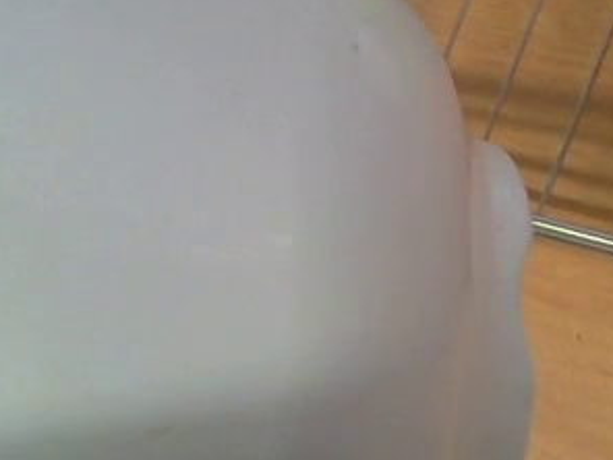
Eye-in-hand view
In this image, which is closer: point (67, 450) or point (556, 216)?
Point (67, 450)
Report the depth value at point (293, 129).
~7.7 cm
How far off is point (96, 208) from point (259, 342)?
~1.8 cm
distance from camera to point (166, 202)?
~7.0 cm
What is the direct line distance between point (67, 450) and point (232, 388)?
~1.5 cm
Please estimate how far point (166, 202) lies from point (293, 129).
~1.5 cm
